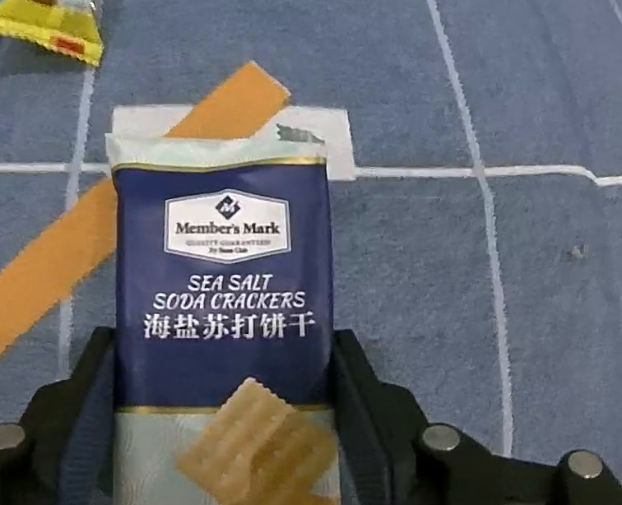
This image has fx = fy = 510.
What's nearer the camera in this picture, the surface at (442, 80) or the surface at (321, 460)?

The surface at (321, 460).

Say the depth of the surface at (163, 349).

Approximately 10.7 centimeters.

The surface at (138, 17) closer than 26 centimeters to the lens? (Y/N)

Y.

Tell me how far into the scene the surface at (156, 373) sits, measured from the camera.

Approximately 10.5 centimeters.

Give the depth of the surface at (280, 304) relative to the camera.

Approximately 11.4 centimeters.

